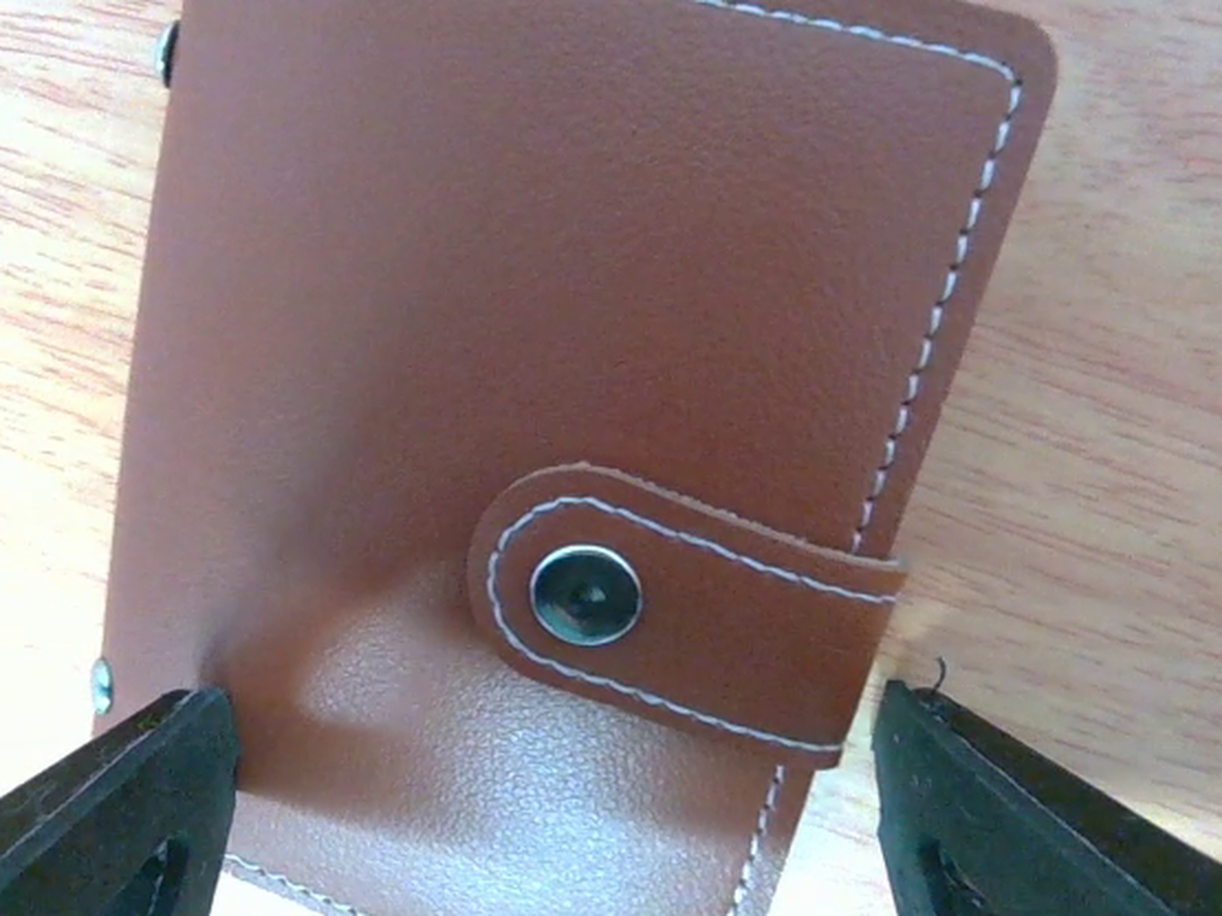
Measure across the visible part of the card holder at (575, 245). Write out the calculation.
Real size ≈ 7.5 cm
Edge pixels: (133, 374), (900, 514)
Apparent size = sqrt((900 - 133)^2 + (514 - 374)^2) = 780 px
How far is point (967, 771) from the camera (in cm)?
7.3
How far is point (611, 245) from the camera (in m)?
0.072
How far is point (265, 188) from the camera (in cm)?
7.9
